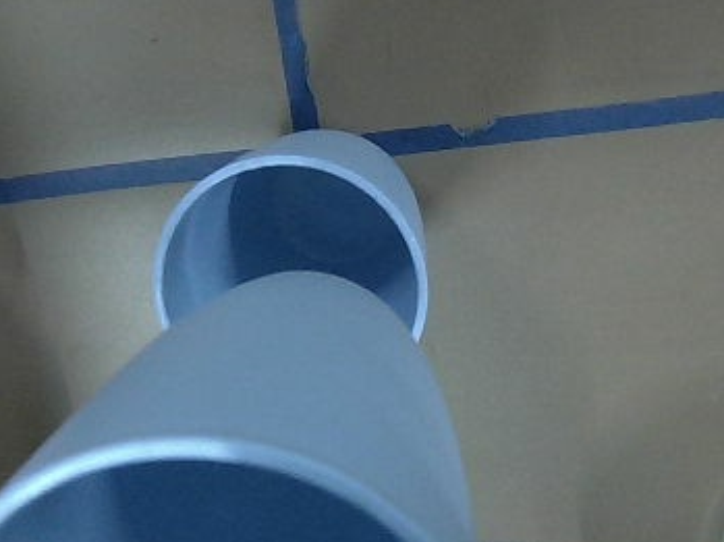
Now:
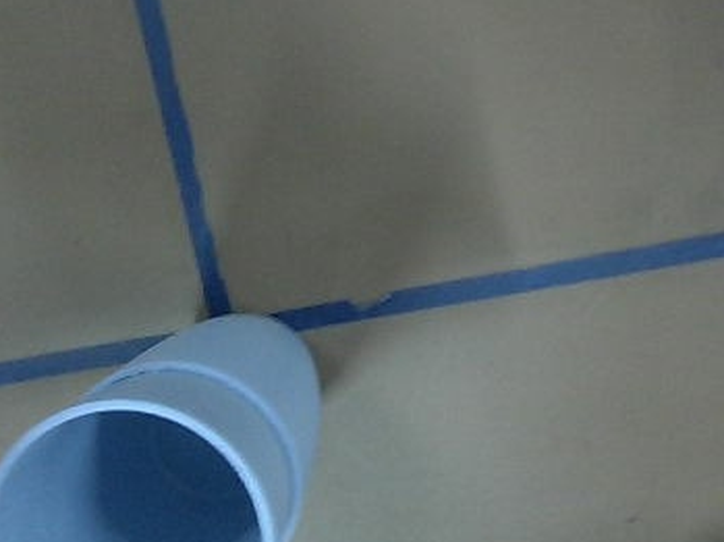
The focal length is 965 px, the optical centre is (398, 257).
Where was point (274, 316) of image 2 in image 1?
[369, 137]
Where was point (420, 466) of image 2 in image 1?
[507, 310]
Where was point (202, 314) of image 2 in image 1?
[286, 129]
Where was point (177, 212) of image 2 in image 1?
[270, 14]
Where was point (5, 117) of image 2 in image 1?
out of view
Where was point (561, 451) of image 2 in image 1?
[660, 303]
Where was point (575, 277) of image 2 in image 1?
[699, 114]
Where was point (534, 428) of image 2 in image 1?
[634, 277]
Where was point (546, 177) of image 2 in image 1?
out of view
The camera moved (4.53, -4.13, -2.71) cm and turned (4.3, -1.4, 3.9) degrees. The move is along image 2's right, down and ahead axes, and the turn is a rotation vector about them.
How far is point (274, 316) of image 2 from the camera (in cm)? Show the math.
In image 1: (369, 137)
Lens distortion: small
Without the rotation = (369, 137) rotated by (-4.3, 1.4, -3.9) degrees = (387, 211)
Shift in x = 387 - 274 = 113 px
Pixels from centre = 387 - 398 = -11 px
Depth = (focal length × move right - pixels from centre × move ahead) / shift = (965 × 4.53 - (-11) × (-2.71)) / 113 = (4371.45 - 29.81) / 113 = 4341.64 / 113 = 38.4 cm
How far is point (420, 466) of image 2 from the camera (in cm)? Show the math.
In image 1: (507, 310)
Lens distortion: small
Without the rotation = (507, 310) rotated by (-4.3, 1.4, -3.9) degrees = (538, 375)
Shift in x = 538 - 420 = 118 px
Pixels from centre = 538 - 398 = 140 px
Depth = (focal length × move right - pixels from centre × move ahead) / shift = (965 × 4.53 - 140 × (-2.71)) / 118 = (4371.45 - (-379.4)) / 118 = 4750.85 / 118 = 40.3 cm
